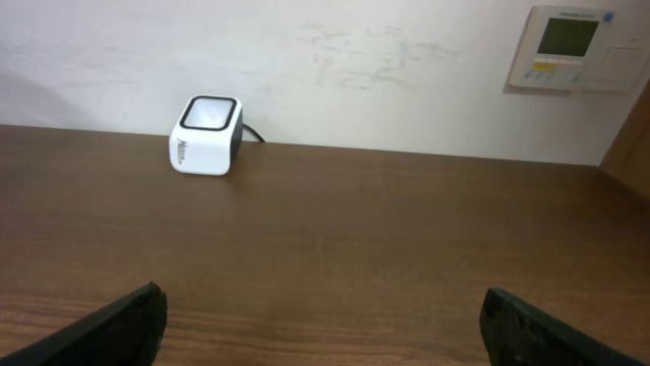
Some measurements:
After a 0.29 meters push forward along its pointing axis, is the end effector still shy of the white barcode scanner located at x=208, y=128? yes
side-to-side offset of the white barcode scanner located at x=208, y=128 from fingertips
Report lengths in m. Tell me briefly. Best guess: 0.172 meters left.
